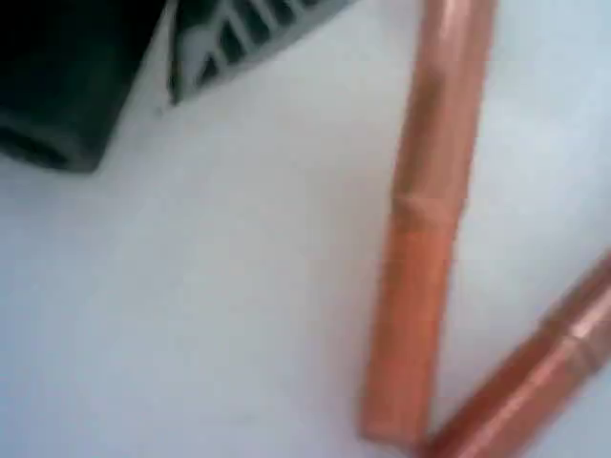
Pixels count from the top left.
Seen from the camera, pixel [455, 362] lies at a depth of 0.137 m.
Relative to the camera, pixel [552, 442] sits at a depth of 0.137 m.
The scene depth at pixel [16, 183] is 0.140 m.
In the real scene, pixel [16, 183] and pixel [552, 442] are separated by 0.191 m, point to point.
